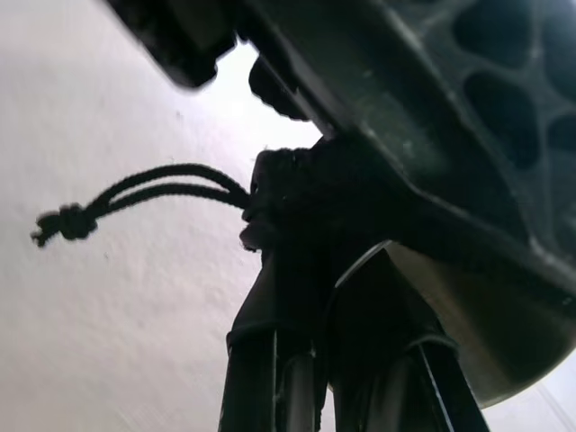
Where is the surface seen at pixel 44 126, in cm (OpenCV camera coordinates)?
(-15.2, -5.6, 22.2)

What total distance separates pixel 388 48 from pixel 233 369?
0.06 meters

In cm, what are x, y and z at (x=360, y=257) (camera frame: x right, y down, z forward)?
(1.4, 0.8, 6.7)

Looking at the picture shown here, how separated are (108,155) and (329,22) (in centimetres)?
20.2

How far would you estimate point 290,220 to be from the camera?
0.07m

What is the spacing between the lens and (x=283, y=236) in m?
0.07

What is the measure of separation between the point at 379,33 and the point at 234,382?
0.06 meters

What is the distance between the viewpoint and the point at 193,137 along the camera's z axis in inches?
10.18

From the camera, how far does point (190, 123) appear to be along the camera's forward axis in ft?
0.89

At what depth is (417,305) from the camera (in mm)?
62

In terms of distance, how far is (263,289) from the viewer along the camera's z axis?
6.4cm

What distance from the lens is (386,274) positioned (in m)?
0.07

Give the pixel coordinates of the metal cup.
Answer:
(467, 343)

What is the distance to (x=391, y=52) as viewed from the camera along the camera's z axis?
5.3cm
